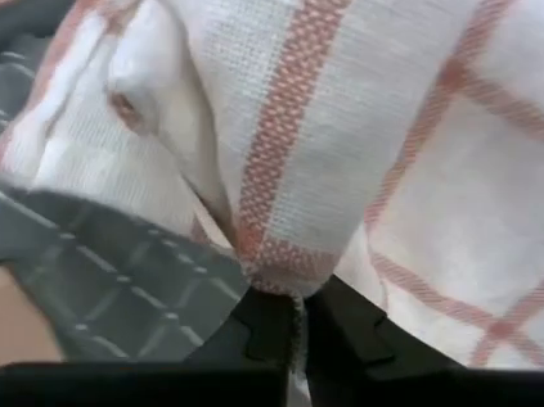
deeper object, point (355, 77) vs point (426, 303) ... point (426, 303)
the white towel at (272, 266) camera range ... 8.5 centimeters
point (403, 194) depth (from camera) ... 14.9 centimeters
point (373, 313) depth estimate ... 7.5 centimeters
